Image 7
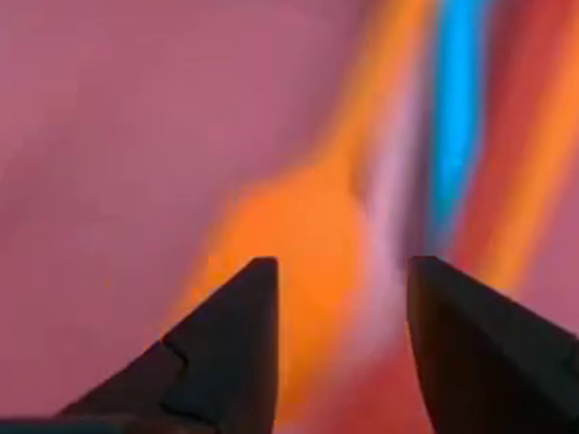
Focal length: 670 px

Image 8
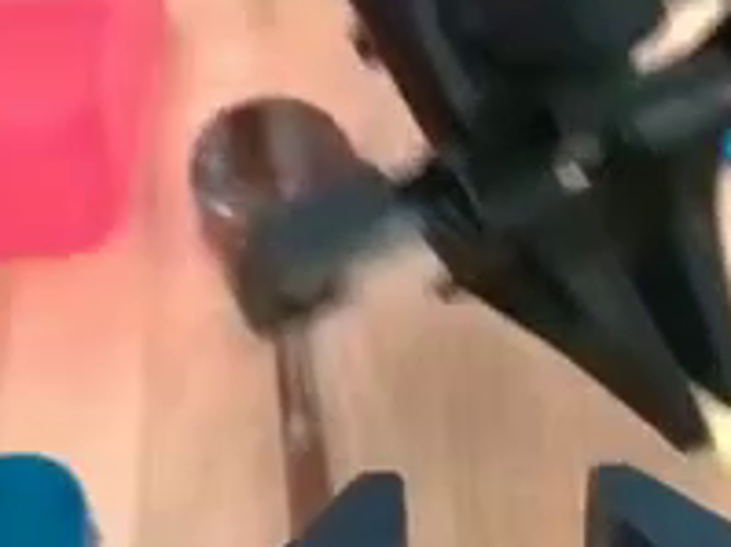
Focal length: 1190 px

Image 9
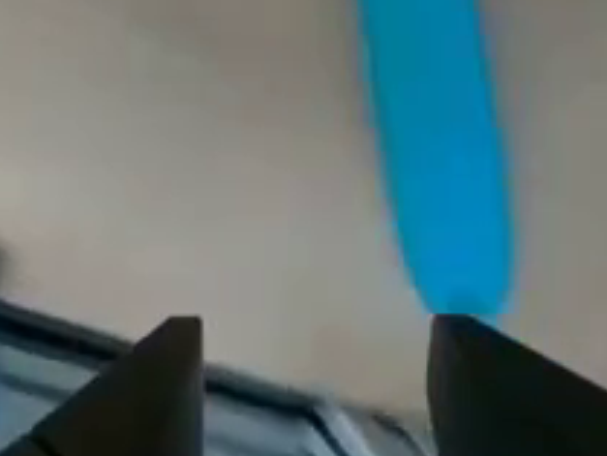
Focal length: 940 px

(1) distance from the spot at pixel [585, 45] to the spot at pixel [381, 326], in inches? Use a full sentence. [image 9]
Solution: The distance of the spot at pixel [585, 45] from the spot at pixel [381, 326] is about 3.4 inches.
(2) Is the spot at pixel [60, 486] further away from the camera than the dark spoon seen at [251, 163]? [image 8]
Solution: No.
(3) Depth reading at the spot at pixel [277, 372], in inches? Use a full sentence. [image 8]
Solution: Looking through the camera, the spot at pixel [277, 372] is about 14.7 inches away.
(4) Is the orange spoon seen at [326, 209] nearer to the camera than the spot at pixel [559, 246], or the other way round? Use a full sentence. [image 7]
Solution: Of the spot at pixel [559, 246] and the orange spoon seen at [326, 209], the shallower in depth is the orange spoon seen at [326, 209].
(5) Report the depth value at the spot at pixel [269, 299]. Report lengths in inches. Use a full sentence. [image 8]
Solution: Looking through the camera, the spot at pixel [269, 299] is about 11.2 inches away.
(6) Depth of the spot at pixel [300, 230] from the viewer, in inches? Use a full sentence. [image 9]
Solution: The depth of the spot at pixel [300, 230] is 7.3 inches.
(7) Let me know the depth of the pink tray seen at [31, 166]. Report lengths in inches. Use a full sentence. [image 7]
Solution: Judging by eye, the pink tray seen at [31, 166] is 6.8 inches from the camera.
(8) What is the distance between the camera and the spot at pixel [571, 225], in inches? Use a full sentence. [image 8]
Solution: The distance between the lens and the spot at pixel [571, 225] is 11.2 inches.
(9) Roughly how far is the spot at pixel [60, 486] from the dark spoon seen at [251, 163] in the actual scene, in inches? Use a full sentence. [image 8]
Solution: The segment joining the spot at pixel [60, 486] and the dark spoon seen at [251, 163] has a length of 6.5 inches.
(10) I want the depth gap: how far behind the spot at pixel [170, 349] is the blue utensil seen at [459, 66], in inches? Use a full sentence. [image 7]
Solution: The depth gap between the spot at pixel [170, 349] and the farther blue utensil seen at [459, 66] is 4.1 inches.
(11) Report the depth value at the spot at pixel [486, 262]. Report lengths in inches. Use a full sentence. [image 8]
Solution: The spot at pixel [486, 262] appears at a camera distance of 12.0 inches.
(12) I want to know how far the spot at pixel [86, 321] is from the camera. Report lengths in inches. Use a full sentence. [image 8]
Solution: The image puts the spot at pixel [86, 321] at a depth of 15.5 inches.
